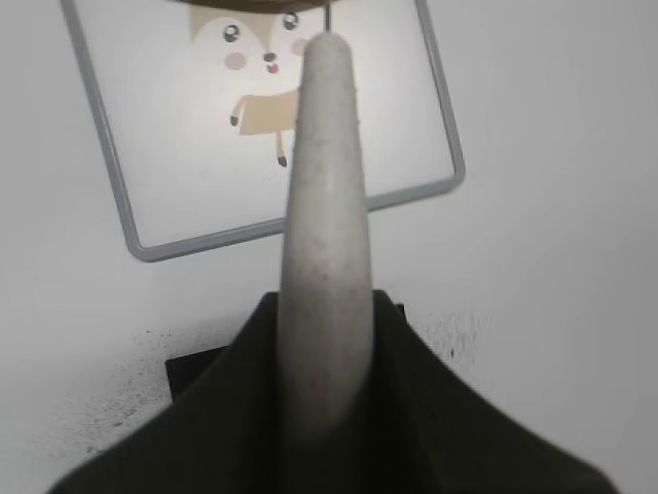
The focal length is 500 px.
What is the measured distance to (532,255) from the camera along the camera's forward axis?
34.0 cm

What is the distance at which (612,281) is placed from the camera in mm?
345

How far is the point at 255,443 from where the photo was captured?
0.067 meters

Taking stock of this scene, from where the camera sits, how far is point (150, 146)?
310 mm

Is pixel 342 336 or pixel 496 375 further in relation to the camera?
pixel 496 375

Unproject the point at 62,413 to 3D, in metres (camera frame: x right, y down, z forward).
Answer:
(-0.165, 0.114, 0.313)

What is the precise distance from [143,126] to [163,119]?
0.042 feet

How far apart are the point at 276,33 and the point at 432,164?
12.8 centimetres

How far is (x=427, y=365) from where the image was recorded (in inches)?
3.35

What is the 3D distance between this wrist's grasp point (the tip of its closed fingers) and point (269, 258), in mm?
207

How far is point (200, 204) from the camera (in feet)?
1.029

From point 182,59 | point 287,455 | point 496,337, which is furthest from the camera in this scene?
point 496,337

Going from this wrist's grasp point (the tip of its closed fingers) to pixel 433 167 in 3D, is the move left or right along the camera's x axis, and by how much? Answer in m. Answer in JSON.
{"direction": "right", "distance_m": 0.067}

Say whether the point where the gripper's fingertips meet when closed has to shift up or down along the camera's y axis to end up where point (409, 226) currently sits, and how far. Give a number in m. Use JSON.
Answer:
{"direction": "up", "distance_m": 0.026}

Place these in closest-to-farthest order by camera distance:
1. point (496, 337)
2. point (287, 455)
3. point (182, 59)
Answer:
point (287, 455) → point (182, 59) → point (496, 337)

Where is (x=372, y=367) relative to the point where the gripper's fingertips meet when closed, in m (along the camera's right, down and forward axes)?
(0.009, 0.001, -0.026)

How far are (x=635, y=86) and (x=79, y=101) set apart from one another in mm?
360

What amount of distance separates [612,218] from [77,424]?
37.0 cm

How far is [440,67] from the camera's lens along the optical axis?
32.6 centimetres

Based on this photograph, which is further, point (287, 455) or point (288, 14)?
point (288, 14)

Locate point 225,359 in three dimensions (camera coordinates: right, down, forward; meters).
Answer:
(-0.018, 0.023, 0.088)

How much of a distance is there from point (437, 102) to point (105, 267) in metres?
0.234

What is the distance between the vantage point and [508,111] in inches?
13.20

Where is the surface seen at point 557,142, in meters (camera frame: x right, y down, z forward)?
(0.151, -0.057, 0.339)

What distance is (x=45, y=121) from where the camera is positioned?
30.8cm

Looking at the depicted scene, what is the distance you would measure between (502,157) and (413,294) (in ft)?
0.355
